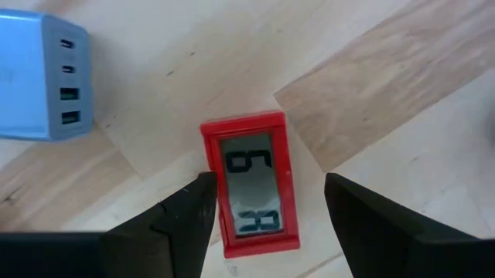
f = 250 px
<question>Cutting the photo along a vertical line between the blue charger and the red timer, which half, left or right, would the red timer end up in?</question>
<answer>Right.</answer>
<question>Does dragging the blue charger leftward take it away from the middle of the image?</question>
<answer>Yes.</answer>
